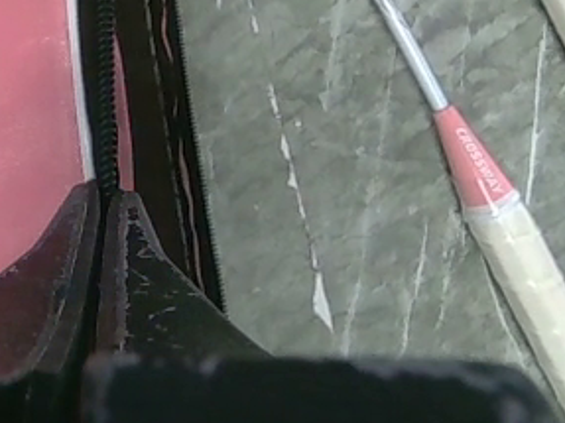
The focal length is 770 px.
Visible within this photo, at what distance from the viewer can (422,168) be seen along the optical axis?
0.357 metres

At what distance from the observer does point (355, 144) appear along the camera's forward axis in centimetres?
34.2

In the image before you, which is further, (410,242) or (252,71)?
(410,242)

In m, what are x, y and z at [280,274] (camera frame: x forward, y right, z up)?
(0.337, -0.002, -0.026)

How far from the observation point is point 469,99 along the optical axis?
36.2cm

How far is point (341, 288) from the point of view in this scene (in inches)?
13.78

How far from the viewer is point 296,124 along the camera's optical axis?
32.9cm

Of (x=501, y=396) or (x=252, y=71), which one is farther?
(x=252, y=71)

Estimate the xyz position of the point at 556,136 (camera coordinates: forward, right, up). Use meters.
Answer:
(0.384, 0.125, 0.036)

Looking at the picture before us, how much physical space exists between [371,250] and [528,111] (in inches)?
3.94

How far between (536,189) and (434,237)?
2.26 inches

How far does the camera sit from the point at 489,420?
0.035 m

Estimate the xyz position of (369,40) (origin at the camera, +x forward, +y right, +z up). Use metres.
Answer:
(0.337, 0.037, 0.074)

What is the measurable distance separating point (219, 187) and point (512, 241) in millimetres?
126

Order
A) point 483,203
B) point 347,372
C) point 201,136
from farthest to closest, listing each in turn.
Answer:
point 483,203, point 201,136, point 347,372

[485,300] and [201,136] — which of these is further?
[485,300]

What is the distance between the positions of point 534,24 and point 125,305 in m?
0.326

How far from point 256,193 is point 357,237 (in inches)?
2.01

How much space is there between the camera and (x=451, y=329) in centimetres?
37.6

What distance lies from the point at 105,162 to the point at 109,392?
12.0 cm

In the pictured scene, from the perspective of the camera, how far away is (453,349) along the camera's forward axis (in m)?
0.379

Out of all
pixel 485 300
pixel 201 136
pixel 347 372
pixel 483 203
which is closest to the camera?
pixel 347 372

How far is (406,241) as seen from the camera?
0.360 meters
